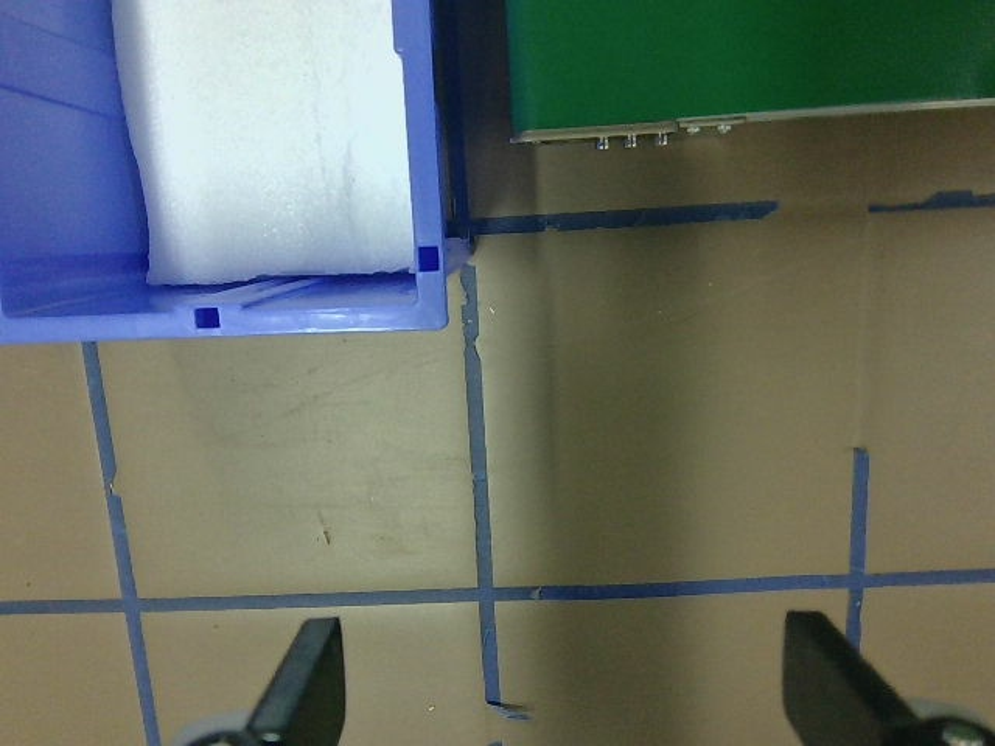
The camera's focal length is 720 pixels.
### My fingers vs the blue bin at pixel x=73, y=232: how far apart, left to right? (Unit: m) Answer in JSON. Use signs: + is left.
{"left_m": 0.225}

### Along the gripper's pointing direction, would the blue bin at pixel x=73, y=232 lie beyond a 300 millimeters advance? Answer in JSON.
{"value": false}

